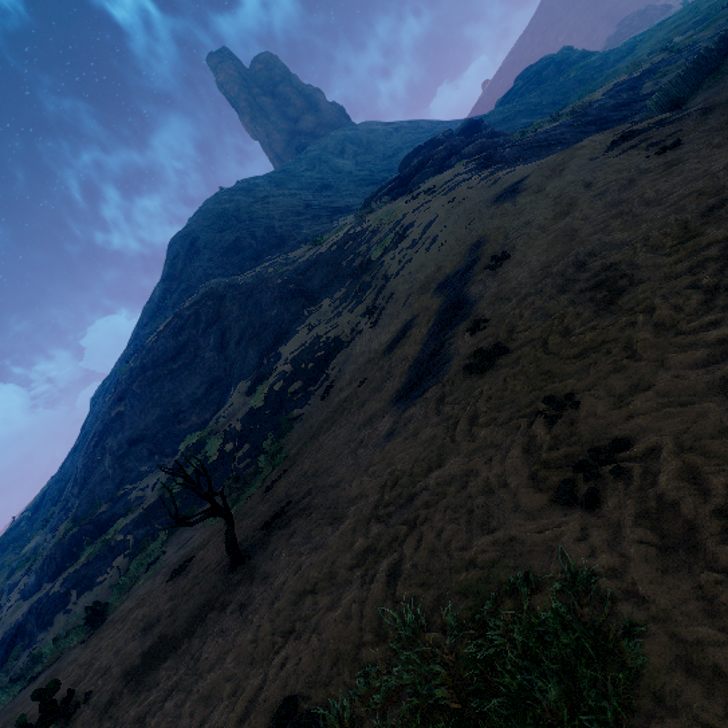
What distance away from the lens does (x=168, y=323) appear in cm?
2851

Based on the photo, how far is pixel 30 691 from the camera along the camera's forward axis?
1153 centimetres

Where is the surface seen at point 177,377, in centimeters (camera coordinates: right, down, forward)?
(-1111, 74, 2604)

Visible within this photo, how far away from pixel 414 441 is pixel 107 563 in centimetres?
1743

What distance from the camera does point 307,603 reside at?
3923 millimetres

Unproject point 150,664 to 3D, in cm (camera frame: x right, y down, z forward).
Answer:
(-281, 396, 592)

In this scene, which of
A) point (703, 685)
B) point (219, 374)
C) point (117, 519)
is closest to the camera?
point (703, 685)

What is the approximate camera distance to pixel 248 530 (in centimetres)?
844

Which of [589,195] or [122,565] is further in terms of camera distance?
[122,565]

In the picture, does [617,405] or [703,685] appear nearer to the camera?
[703,685]

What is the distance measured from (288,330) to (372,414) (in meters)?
13.4

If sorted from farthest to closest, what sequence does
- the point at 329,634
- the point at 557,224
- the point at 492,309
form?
the point at 557,224 > the point at 492,309 > the point at 329,634

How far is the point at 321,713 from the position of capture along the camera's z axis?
243cm

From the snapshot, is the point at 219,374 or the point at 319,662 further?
the point at 219,374

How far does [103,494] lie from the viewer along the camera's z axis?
2330 cm

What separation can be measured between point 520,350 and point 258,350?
18.8 m

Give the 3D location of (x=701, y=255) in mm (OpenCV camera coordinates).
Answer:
(3084, -997, 3786)

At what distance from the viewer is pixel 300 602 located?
13.4 ft

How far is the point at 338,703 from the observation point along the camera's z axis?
7.94 feet

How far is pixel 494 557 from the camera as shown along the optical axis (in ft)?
8.49

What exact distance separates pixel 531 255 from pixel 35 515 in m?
44.6

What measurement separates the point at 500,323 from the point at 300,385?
10638 mm

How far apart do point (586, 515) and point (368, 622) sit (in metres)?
1.66
